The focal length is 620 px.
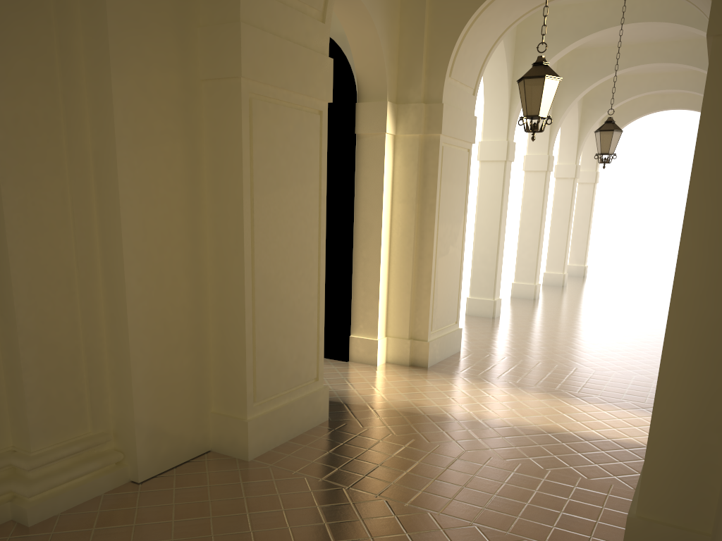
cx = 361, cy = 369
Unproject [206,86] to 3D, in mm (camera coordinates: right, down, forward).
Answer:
(-1394, -2541, 5560)

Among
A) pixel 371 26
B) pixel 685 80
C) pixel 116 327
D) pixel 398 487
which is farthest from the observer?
pixel 685 80

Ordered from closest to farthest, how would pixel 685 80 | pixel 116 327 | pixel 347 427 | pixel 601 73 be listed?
1. pixel 116 327
2. pixel 347 427
3. pixel 601 73
4. pixel 685 80

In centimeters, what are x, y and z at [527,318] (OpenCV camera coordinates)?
(397, -120, 1477)

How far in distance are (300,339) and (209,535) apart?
2594 mm

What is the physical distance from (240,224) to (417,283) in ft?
15.1

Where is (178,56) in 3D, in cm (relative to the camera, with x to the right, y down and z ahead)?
(-156, -268, 530)

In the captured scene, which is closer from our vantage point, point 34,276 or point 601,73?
point 34,276

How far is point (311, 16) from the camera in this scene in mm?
6083

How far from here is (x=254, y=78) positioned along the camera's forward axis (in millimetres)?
5447

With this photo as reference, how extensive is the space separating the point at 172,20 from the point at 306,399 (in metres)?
3.85

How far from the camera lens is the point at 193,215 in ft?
18.8

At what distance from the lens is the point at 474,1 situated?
8.53m

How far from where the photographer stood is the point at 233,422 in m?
6.20

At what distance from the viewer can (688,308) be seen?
13.2 feet

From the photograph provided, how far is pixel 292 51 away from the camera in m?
5.85

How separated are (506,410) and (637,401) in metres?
2.04

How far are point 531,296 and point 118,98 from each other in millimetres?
14779

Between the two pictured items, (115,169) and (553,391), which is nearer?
(115,169)

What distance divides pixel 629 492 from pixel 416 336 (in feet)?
15.9

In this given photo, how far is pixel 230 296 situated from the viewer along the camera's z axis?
5.94 metres

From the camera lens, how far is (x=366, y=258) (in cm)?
975

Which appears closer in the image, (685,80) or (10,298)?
(10,298)
